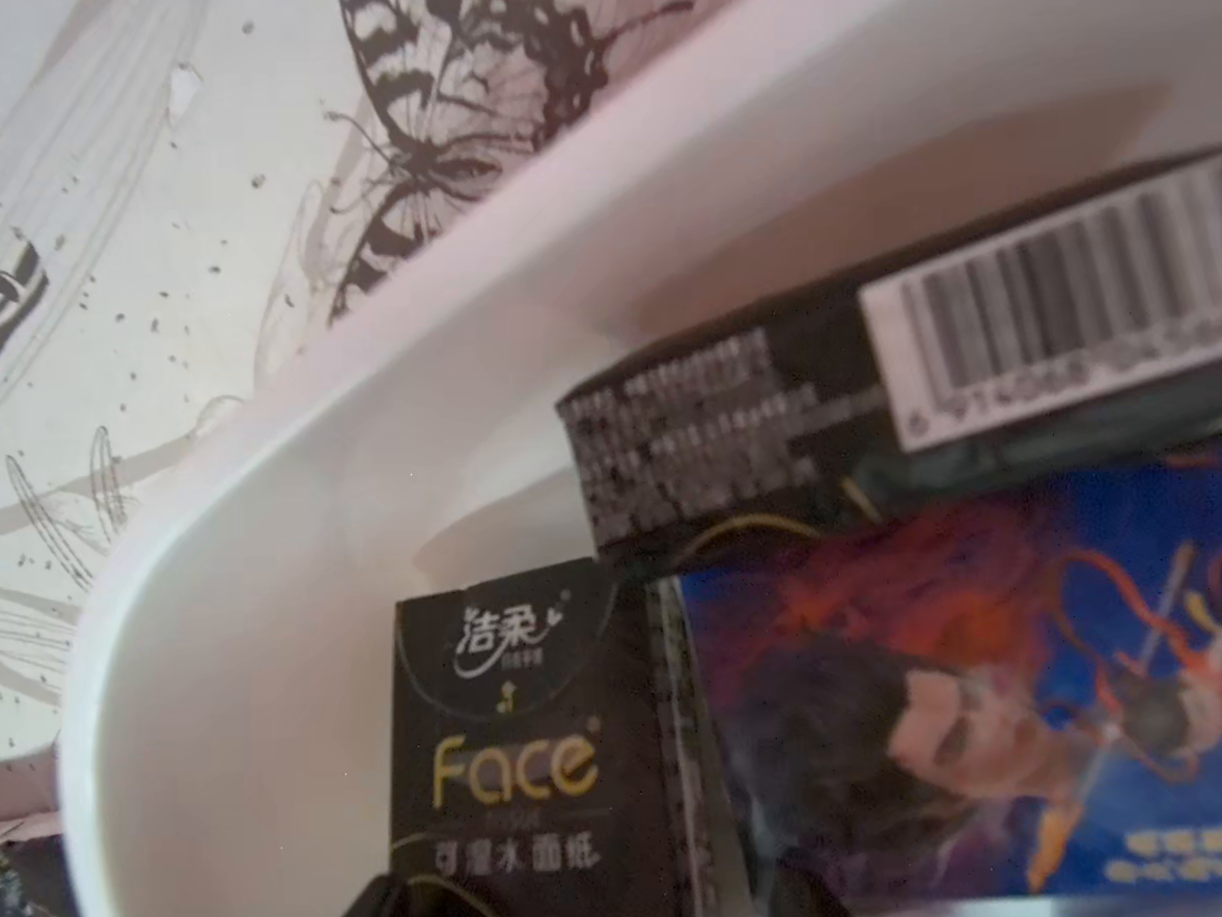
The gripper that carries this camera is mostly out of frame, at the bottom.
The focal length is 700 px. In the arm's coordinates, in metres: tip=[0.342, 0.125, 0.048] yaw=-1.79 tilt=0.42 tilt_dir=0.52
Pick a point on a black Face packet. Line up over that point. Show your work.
Black Face packet: at (538, 769)
Going straight down, the gripper lands at: (595, 915)
Offset right in the image ≈ -0.008 m
Offset up in the image ≈ 0.019 m
Image right, in the arm's axes = (cos(yaw), sin(yaw)) = (cos(-1.79), sin(-1.79)) = (-0.217, -0.976)
Image up, in the arm's axes = (-sin(yaw), cos(yaw)) = (0.976, -0.217)
Move = offset right × image right + offset up × image up = -0.008 × (-0.217, -0.976) + 0.019 × (0.976, -0.217) = (0.020, 0.004) m
Goal = tip + move = (0.342, 0.125) + (0.020, 0.004) = (0.362, 0.129) m
Distance to move = √(0.020² + 0.004²) = 0.02040 m
Lined up already (within 0.02 m)? 0.02040 ≥ 0.02, so no
